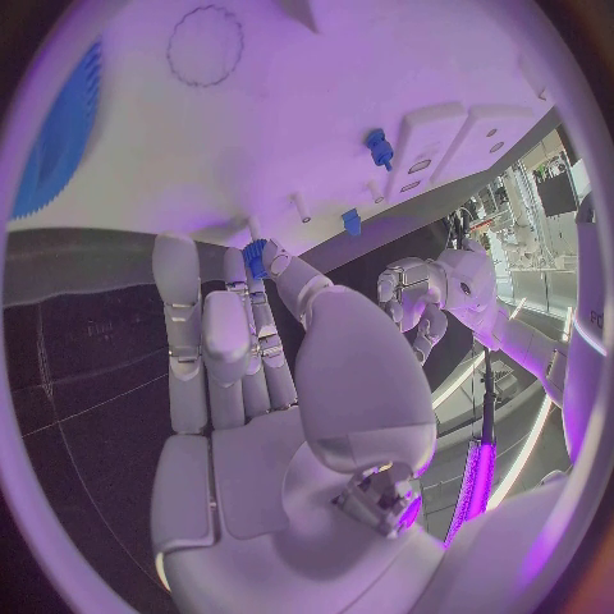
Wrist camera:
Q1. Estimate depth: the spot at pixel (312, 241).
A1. Approximately 24.8 cm.

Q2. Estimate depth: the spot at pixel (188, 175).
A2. Approximately 6.4 cm.

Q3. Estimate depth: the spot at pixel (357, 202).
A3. Approximately 17.7 cm.

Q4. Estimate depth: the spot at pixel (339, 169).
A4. Approximately 11.1 cm.

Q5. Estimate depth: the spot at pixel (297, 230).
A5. Approximately 19.0 cm.

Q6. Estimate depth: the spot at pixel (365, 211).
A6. Approximately 21.0 cm.

